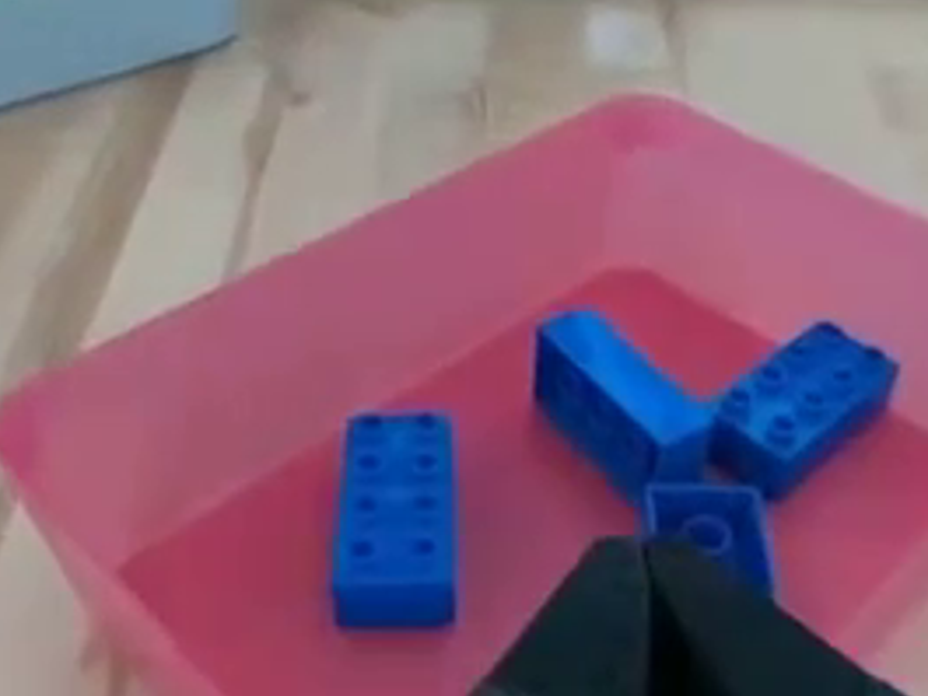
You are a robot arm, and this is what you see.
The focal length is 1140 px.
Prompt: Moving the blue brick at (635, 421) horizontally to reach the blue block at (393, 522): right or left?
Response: left

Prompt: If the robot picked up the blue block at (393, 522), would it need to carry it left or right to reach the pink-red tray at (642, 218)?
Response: right

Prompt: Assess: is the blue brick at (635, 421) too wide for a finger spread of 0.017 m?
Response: yes

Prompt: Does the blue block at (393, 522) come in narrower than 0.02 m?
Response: no

